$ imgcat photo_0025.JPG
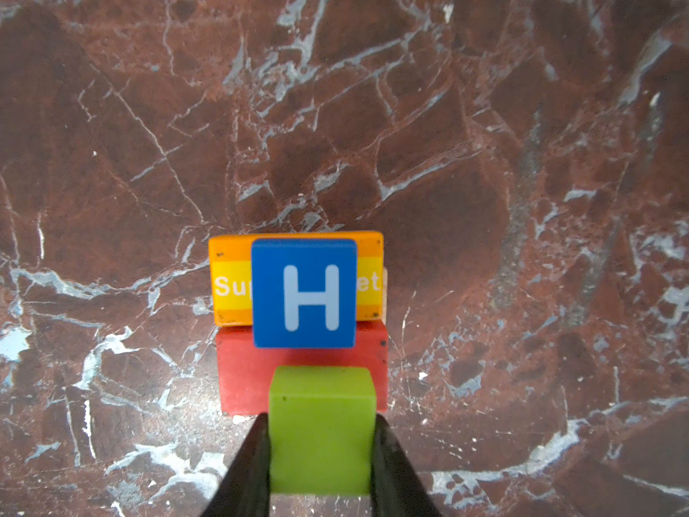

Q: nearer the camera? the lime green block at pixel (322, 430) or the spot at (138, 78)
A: The lime green block at pixel (322, 430) is closer to the camera.
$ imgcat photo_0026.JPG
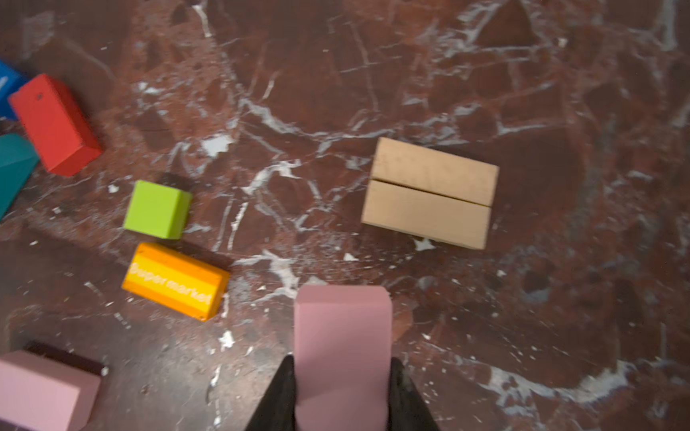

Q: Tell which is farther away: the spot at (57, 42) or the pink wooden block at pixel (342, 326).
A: That's the spot at (57, 42).
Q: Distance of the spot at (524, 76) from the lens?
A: 19.2 centimeters or so.
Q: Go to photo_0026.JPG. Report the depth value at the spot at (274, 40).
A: The spot at (274, 40) sits about 19.6 centimeters away.
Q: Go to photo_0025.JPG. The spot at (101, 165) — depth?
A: Its depth is about 12.3 centimeters.
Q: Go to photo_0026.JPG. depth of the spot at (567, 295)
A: I'd estimate 17.7 centimeters.
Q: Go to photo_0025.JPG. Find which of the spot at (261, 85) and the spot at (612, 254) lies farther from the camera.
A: Probably the spot at (612, 254).
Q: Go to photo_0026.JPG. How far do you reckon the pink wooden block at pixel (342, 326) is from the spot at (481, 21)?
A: It comes to 22.1 centimeters.
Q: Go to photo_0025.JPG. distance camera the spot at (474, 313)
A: The camera is 15.4 centimeters from the spot at (474, 313).
